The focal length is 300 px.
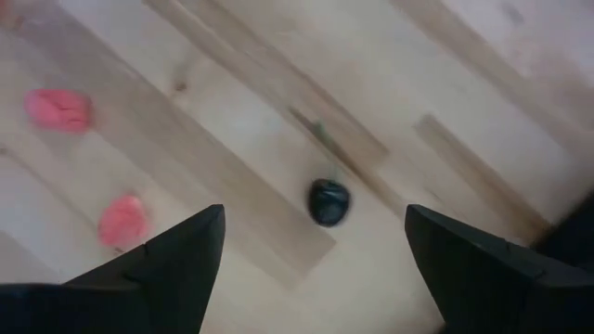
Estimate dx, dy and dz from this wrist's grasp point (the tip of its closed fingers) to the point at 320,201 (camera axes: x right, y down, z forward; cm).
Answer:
(0.2, 0.0, 4.7)

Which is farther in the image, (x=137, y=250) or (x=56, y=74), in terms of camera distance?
(x=56, y=74)

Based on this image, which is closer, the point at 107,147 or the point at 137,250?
the point at 137,250

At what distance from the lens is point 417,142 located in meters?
0.167

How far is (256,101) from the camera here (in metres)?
0.166

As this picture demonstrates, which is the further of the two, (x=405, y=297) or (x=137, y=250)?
(x=405, y=297)

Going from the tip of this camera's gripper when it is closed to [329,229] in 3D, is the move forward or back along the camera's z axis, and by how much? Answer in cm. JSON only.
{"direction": "forward", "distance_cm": 6.9}

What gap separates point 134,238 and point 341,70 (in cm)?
15.3

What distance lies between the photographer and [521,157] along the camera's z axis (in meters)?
0.166

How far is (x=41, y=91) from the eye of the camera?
15.3cm

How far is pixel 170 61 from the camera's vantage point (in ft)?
0.540

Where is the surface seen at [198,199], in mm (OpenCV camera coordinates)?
(-58, 19, 178)

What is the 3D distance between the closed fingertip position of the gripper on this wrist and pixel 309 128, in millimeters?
71

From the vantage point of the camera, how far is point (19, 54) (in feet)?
0.550

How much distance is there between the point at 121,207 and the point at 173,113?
0.062 m

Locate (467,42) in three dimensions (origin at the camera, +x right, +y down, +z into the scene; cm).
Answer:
(9.0, -6.5, 15.7)

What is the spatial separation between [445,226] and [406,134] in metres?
0.091

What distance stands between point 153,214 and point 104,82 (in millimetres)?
81

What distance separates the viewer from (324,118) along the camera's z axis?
0.547 feet

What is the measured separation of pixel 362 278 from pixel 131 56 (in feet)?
0.606

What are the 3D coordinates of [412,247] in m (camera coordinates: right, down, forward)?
(0.040, 0.027, 0.102)

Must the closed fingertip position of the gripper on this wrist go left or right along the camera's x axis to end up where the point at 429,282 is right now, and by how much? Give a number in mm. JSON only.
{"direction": "right", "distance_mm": 30}

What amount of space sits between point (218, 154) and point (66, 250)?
118 mm

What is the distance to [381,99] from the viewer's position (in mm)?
164

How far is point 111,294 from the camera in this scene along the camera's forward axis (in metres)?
0.051
